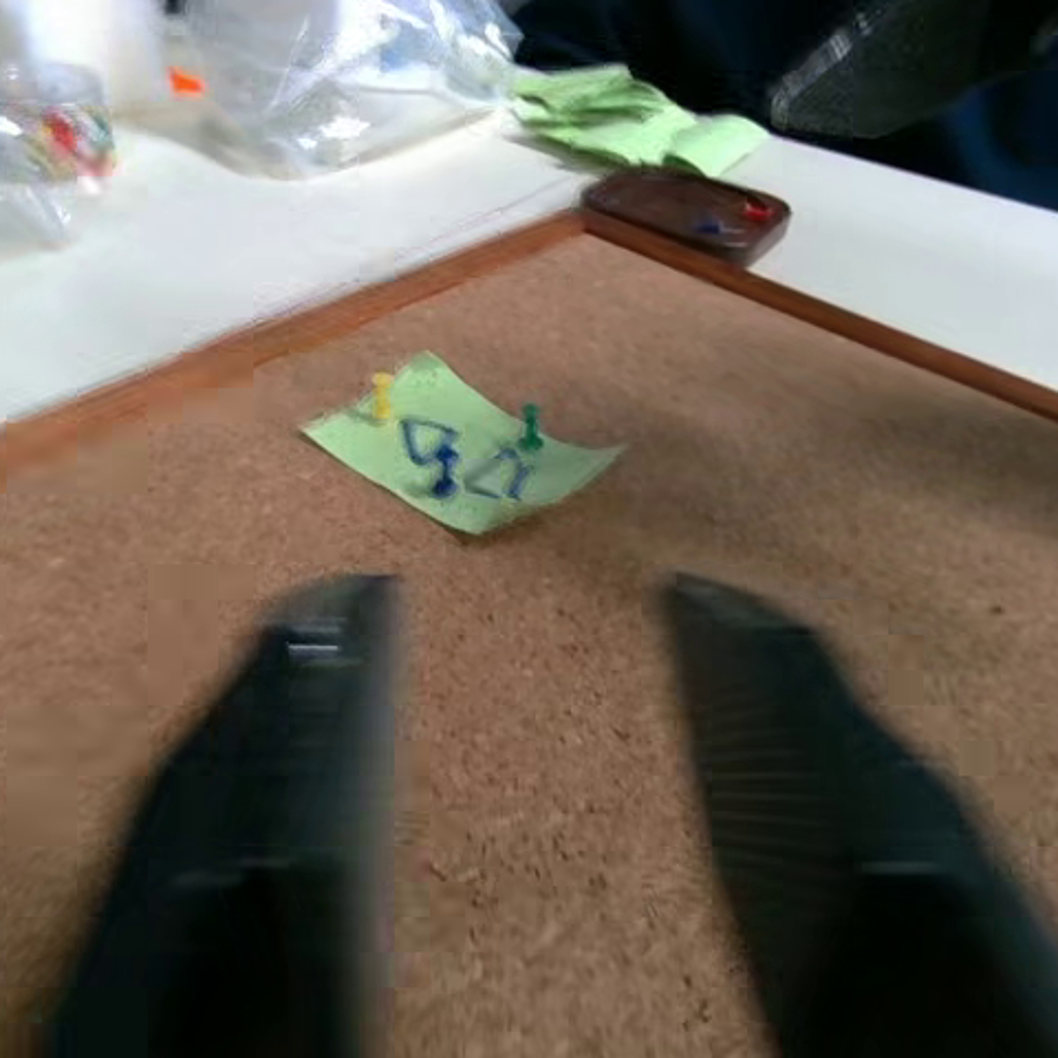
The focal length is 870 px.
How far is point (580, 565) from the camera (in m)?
0.214
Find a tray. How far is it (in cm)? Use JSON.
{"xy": [688, 214], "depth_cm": 40.1}
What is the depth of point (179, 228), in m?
0.374
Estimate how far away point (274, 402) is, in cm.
25.9
